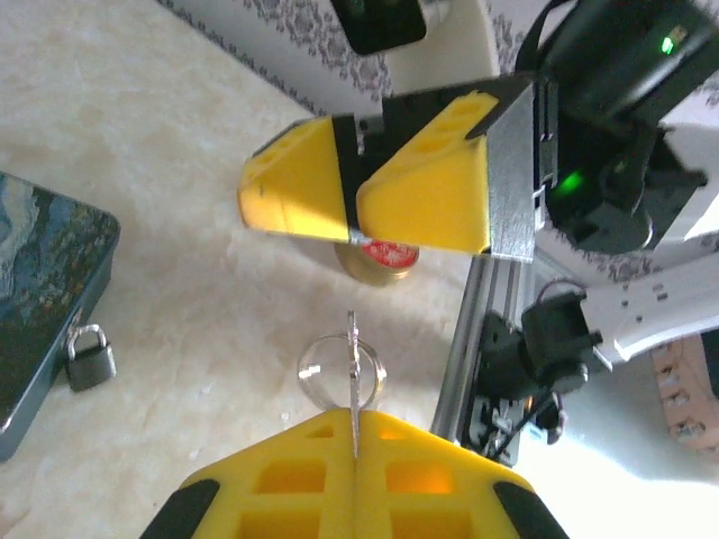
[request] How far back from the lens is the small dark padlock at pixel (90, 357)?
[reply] The distance from the camera to the small dark padlock at pixel (90, 357) is 31.7cm.
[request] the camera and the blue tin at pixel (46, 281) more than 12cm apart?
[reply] yes
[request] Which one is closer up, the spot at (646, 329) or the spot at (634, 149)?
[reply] In the comparison between the spot at (646, 329) and the spot at (634, 149), the closer to the camera is the spot at (634, 149).
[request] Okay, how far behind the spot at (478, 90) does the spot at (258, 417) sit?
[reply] How much farther the spot at (258, 417) is than the spot at (478, 90) from the camera: 23.0cm.
